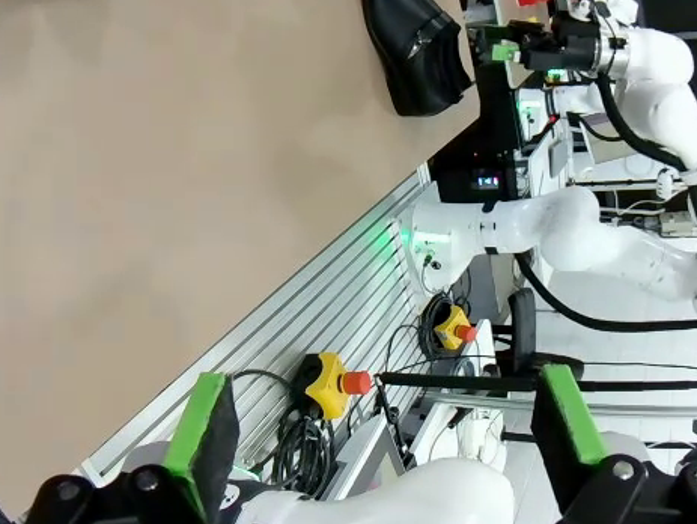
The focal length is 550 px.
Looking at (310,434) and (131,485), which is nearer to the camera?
(131,485)

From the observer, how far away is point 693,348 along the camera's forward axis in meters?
3.251

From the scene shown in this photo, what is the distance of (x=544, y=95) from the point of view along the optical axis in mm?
2145

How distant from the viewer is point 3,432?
32.2cm

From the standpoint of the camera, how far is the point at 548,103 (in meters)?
2.152

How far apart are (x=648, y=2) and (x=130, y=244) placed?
15.577ft

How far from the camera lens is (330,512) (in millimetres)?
483

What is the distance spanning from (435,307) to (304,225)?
0.651 meters

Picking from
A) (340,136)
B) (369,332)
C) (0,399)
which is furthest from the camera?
(369,332)

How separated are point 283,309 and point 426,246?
1.404 feet

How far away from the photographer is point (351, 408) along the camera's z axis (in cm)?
95.9

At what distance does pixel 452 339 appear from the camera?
1232 mm

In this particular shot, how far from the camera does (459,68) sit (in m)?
0.849

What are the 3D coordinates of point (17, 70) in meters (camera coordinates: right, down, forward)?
(-0.243, -0.134, 0.328)

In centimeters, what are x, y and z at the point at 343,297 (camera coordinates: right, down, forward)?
(-0.8, 6.2, 95.4)

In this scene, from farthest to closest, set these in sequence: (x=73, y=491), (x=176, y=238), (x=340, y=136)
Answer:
(x=340, y=136) → (x=176, y=238) → (x=73, y=491)

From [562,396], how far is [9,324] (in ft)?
1.167

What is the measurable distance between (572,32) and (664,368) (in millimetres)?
3208

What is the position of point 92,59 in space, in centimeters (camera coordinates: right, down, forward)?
(-20.7, -15.8, 38.3)

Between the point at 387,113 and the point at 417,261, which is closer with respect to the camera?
the point at 387,113

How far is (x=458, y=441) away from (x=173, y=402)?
0.804m

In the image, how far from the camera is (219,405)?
141mm

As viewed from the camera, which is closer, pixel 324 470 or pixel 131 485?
pixel 131 485
